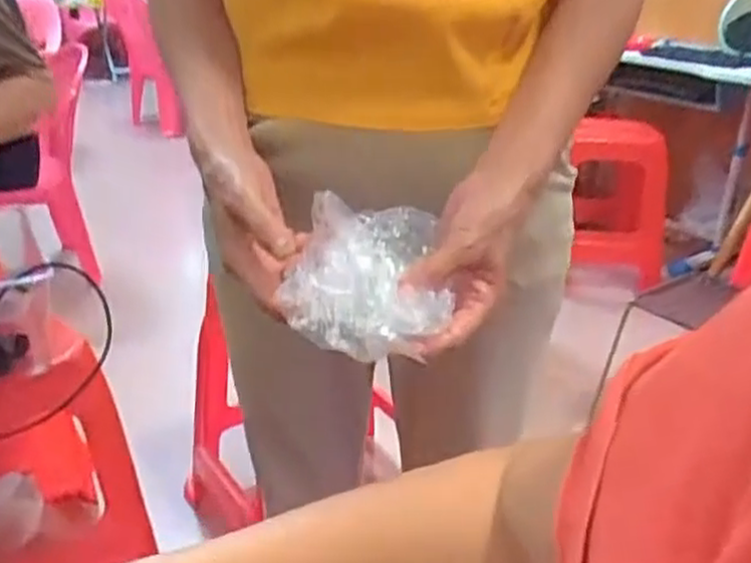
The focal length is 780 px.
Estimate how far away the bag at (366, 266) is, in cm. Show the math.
Edge pixels: (278, 293), (453, 293)
Real size ≈ 10.7 cm
Size in pixels = 453 − 278 = 175 px
Distance = focal length × real size / size in pixels = 780 × 10.7 / 175 = 47.7 cm
